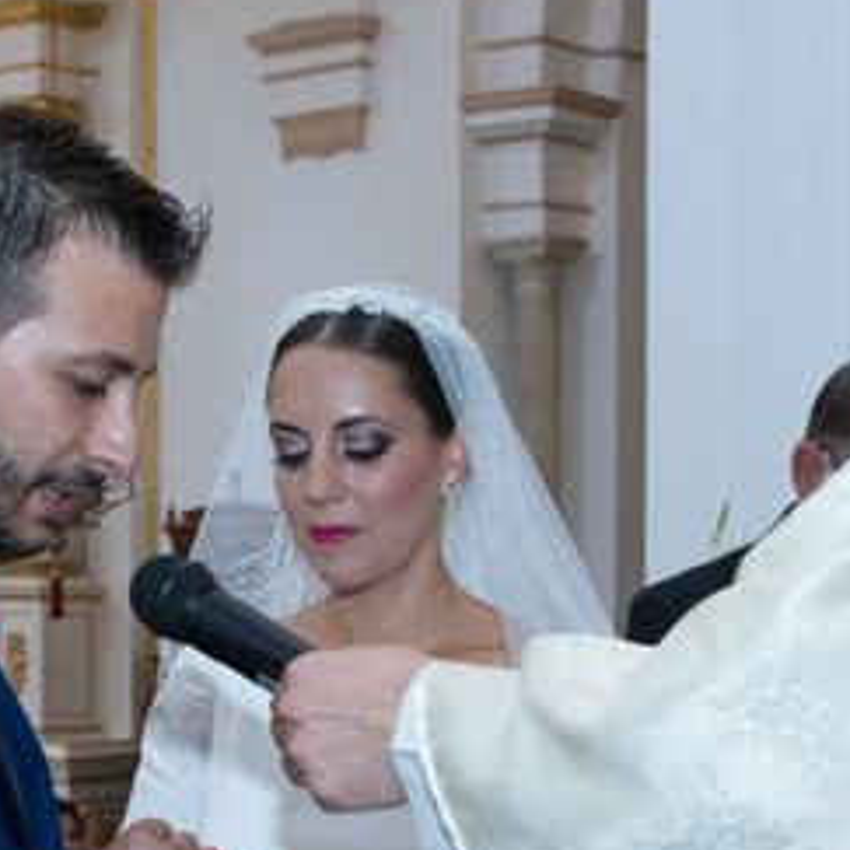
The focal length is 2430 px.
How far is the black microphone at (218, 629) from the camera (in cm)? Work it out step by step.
Edges: (138, 568), (282, 678)
Actual size across the view: about 14.3 cm
Size in pixels = sqrt((282 - 138)^2 + (678 - 568)^2) = 181 px
Depth = focal length * actual size / size in pixels = 2430 * 14.3 / 181 = 192.0 cm
